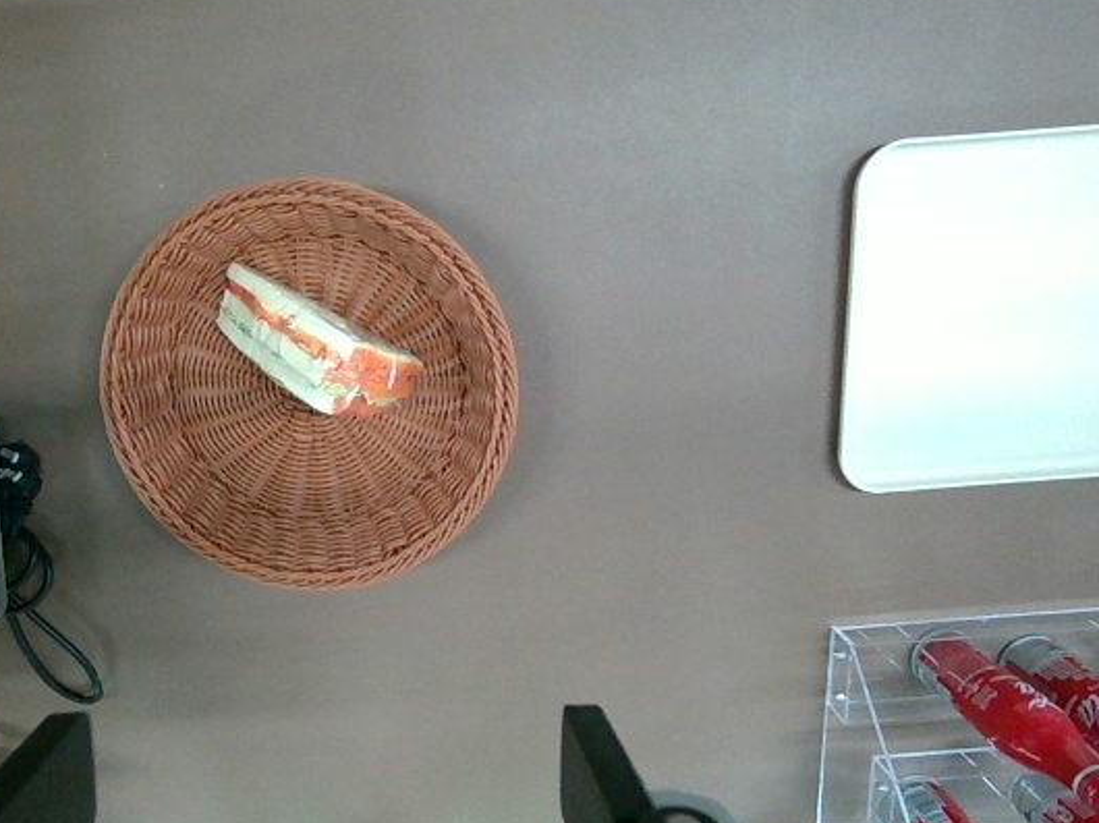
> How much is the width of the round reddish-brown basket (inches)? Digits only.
11.6
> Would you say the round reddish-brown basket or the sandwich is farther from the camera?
round reddish-brown basket
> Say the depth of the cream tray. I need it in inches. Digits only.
23.7
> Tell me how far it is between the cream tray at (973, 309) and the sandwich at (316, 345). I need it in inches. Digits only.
19.3
